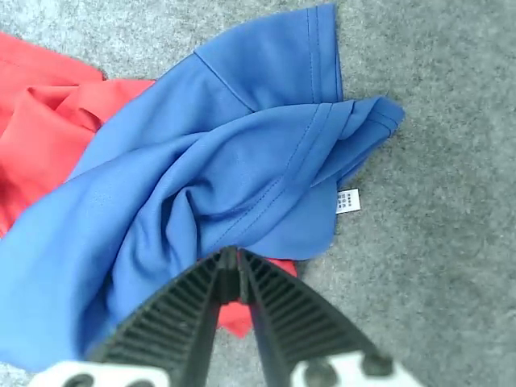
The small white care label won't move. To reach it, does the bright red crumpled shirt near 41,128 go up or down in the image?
down
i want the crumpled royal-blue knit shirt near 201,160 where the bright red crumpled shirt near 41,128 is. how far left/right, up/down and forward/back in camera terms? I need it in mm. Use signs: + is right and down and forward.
[-100, -22, 25]
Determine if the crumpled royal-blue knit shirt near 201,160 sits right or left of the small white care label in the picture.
left
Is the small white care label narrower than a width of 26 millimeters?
Yes.
